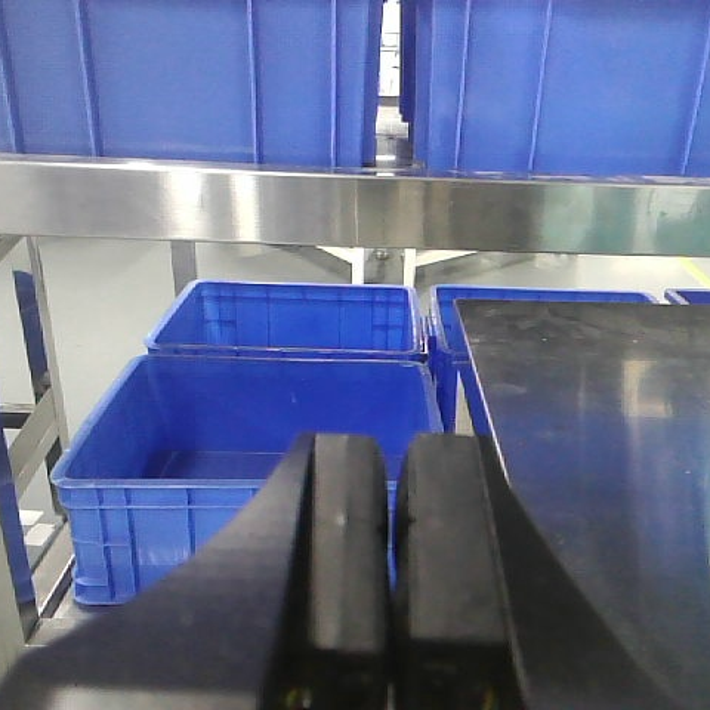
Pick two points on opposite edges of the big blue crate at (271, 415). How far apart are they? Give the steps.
Actual span ~ 47.8 cm
Edges: (66, 508), (391, 362)
Apparent span = sqrt((391 - 66)**2 + (508 - 362)**2) = 356 px
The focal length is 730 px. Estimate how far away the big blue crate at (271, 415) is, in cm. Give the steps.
Distance from the camera = focal length * actual span / apparent span = 730 * 47.8 / 356 = 98.0 cm
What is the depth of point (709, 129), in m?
0.64
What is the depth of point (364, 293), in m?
1.28
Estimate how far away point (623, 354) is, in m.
0.54
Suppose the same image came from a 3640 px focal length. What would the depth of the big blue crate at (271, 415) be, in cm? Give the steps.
Distance from the camera = focal length * actual span / apparent span = 3640 * 47.8 / 356 = 488.7 cm
